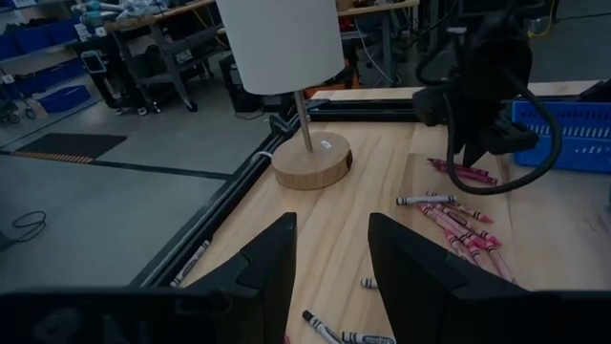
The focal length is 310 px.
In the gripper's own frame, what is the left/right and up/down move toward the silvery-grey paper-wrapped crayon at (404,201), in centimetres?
right: 12.5 centimetres, down: 12.7 centimetres
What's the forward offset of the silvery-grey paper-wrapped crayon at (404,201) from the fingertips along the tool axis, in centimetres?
30.0 centimetres
